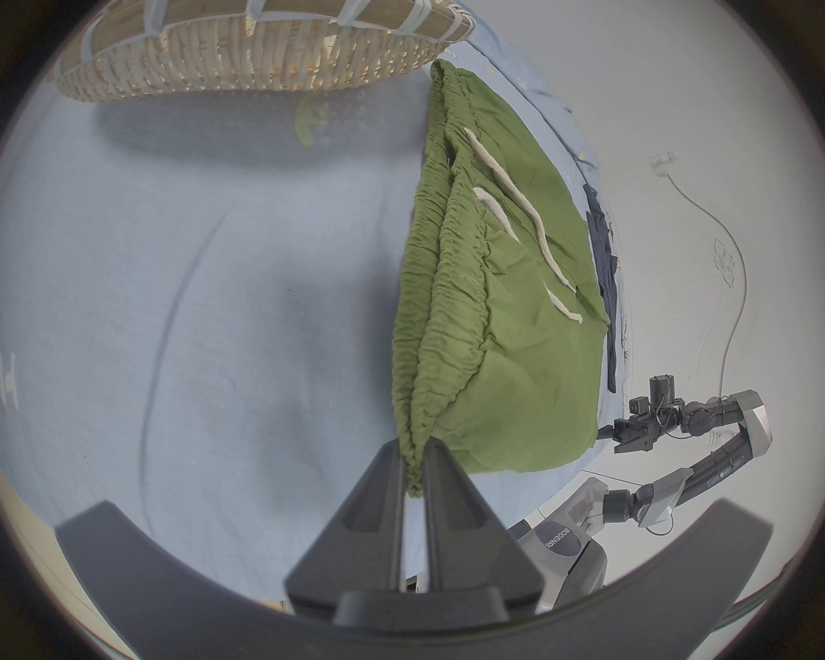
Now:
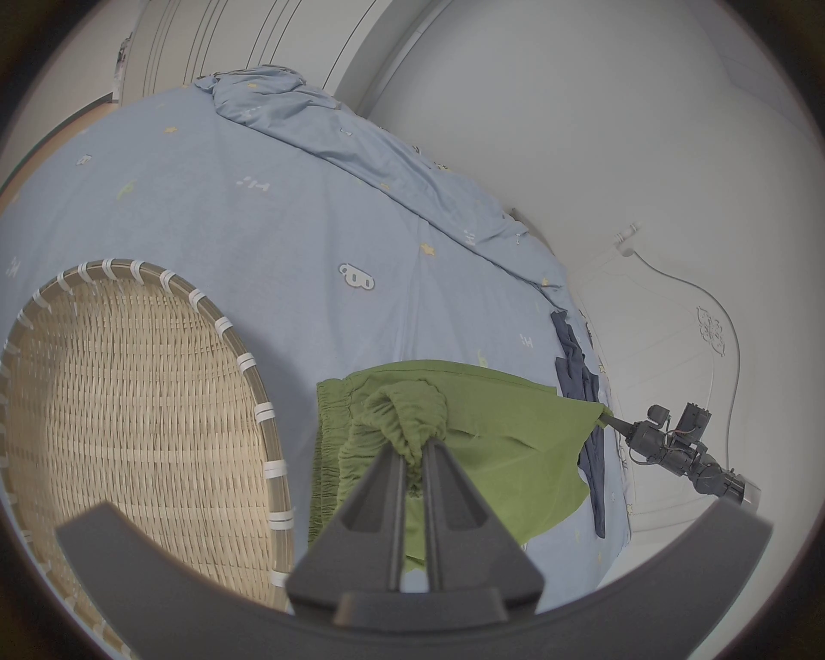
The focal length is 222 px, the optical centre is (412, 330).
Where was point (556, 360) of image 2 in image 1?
[587, 213]
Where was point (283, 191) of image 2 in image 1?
out of view
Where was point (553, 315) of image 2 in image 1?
[586, 186]
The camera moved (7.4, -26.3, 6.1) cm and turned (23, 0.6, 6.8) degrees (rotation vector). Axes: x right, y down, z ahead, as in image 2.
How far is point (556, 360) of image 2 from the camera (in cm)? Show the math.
Match in image 1: (587, 213)
Lens distortion: too large to triangulate
Depth by eye ≈ 55.1 cm
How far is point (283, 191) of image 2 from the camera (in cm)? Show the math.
Match in image 1: out of view, so can't triangulate
Depth by eye ≈ 28.2 cm
